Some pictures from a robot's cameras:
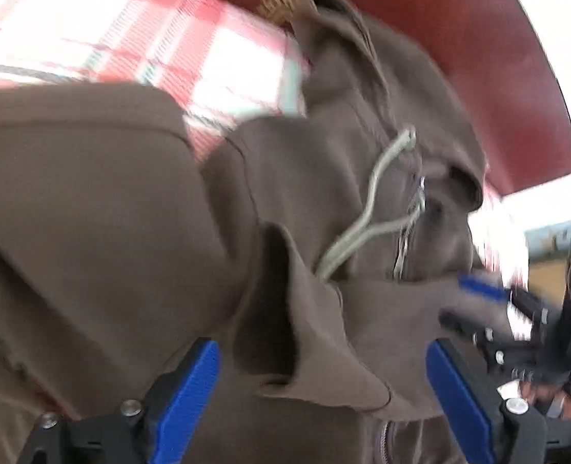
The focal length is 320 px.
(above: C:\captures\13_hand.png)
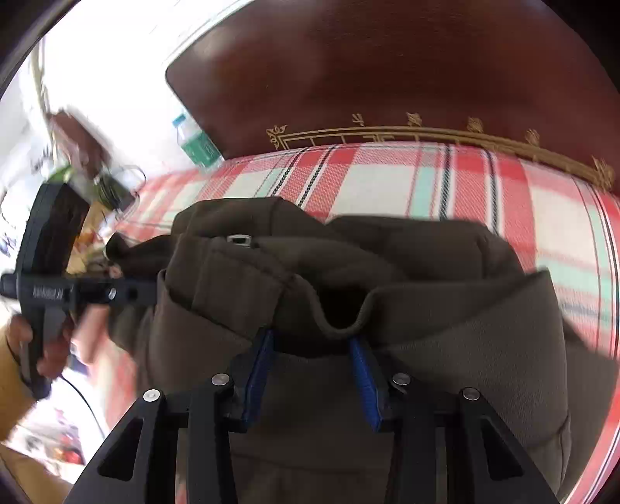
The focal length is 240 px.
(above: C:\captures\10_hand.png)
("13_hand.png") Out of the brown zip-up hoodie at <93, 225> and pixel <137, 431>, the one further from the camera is the brown zip-up hoodie at <93, 225>.
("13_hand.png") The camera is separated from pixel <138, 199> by 17.1cm.
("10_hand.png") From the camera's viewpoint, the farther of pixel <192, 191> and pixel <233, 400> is pixel <192, 191>.
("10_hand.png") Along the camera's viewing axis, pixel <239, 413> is 6.1cm out.
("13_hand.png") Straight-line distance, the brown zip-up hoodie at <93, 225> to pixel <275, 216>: 12.0cm.
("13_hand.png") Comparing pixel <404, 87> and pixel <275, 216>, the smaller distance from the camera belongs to pixel <275, 216>.
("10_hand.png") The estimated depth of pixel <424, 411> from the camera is 5.6cm.
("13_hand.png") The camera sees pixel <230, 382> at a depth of 18.0cm.
